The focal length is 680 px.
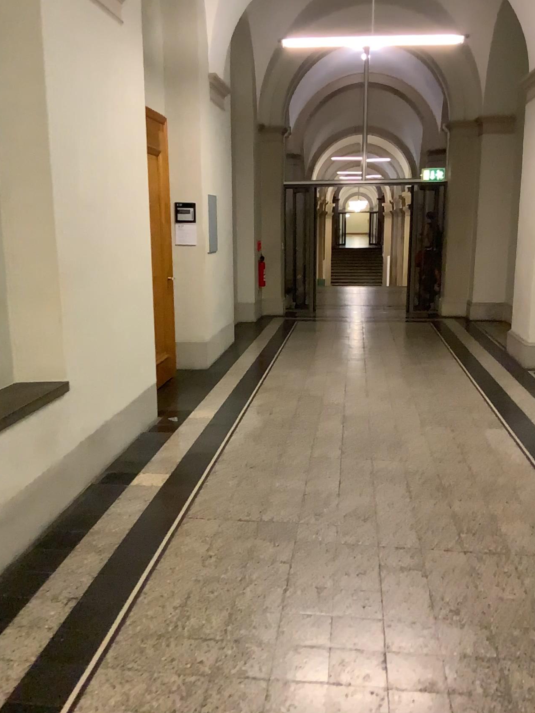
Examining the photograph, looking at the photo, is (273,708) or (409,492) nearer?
(273,708)

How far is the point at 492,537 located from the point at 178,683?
1.75 meters

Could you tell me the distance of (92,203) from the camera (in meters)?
4.01

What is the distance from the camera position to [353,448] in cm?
461

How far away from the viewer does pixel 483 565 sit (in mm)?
3053

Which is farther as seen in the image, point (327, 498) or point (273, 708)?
point (327, 498)

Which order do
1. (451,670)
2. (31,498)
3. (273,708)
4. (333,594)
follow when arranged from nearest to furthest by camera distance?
(273,708) → (451,670) → (333,594) → (31,498)

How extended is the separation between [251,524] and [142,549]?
0.57 metres

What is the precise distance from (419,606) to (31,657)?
1.49 m

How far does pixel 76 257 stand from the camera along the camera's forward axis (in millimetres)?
3817

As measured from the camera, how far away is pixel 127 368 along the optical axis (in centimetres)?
473

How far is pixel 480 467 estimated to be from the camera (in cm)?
422

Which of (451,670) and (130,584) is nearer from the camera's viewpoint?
(451,670)

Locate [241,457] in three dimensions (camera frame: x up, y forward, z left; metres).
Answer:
(-0.66, 4.43, 0.17)

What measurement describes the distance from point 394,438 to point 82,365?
2209 mm

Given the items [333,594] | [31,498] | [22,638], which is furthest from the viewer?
[31,498]

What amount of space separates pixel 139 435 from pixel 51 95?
2.37 metres

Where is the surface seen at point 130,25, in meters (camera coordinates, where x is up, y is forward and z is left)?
(2.23, 4.55, 0.93)

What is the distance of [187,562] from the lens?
311cm

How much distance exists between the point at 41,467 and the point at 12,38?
2.11 metres

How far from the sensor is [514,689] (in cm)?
226

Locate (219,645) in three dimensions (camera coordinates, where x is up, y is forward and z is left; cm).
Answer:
(-107, 252, 18)

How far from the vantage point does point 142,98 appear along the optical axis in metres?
4.99
